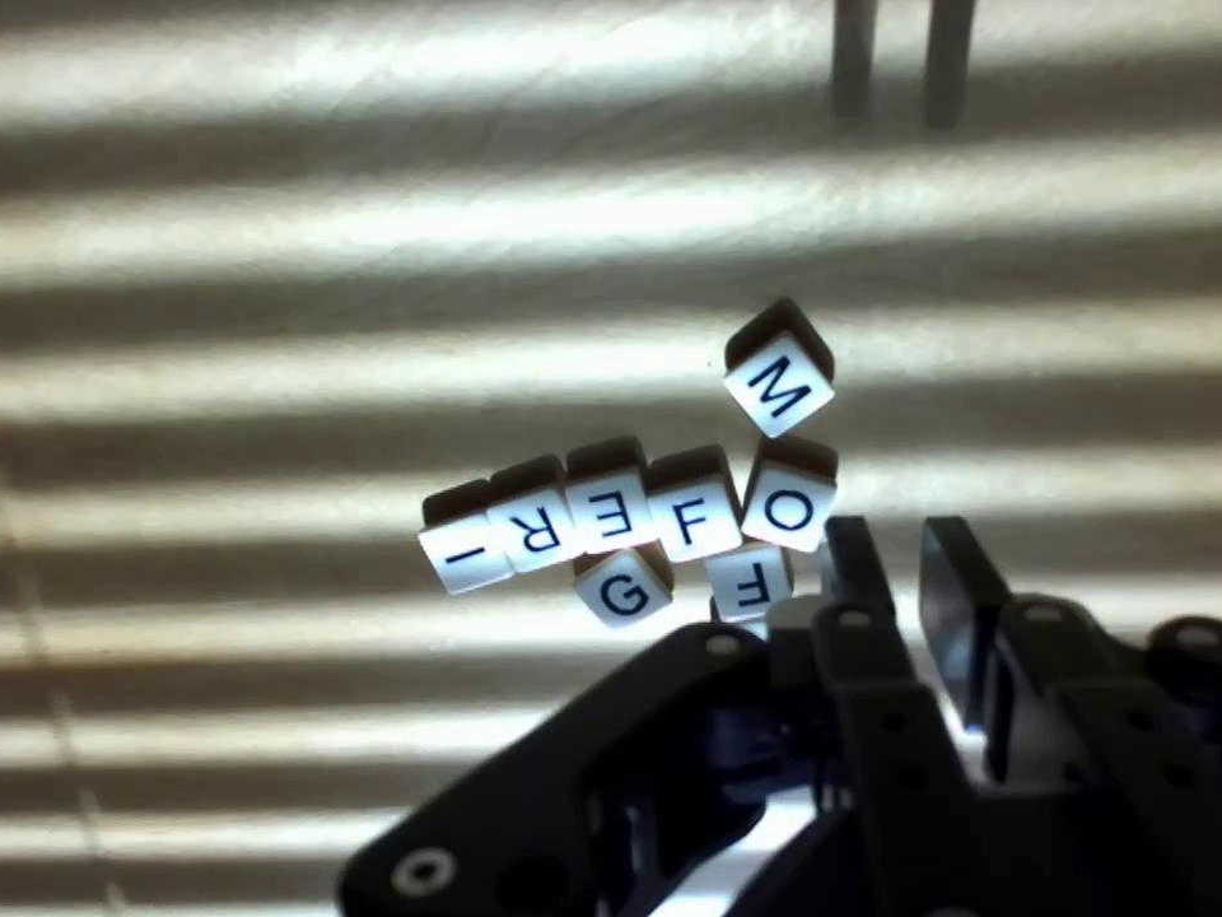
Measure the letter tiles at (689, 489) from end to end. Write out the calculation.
Actual span ≈ 2.6 cm
Edge pixels: (679, 452), (709, 556)
Span in the image = √((709 − 679)² + (556 − 452)²) = 108 px
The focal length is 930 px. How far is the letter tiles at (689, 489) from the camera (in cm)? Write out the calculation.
Distance = focal length × actual span ÷ span in the image = 930 × 2.6 ÷ 108 = 22.4 cm
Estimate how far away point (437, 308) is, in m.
0.210
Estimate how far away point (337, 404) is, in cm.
21.9
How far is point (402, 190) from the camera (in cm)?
20.1
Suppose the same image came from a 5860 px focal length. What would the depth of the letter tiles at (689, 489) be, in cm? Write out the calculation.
Distance = focal length × actual span ÷ span in the image = 5860 × 2.6 ÷ 108 = 141.1 cm
